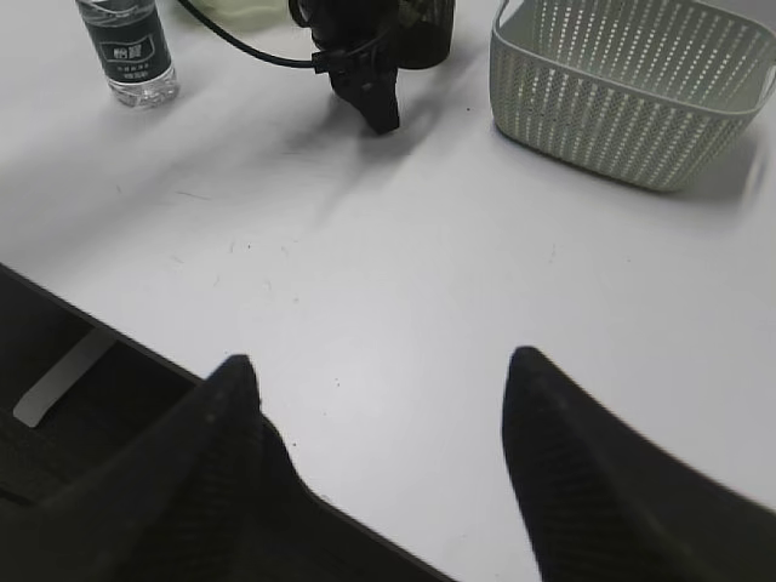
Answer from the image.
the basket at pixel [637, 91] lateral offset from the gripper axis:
17.9 cm to the right
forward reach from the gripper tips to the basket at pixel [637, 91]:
32.0 cm
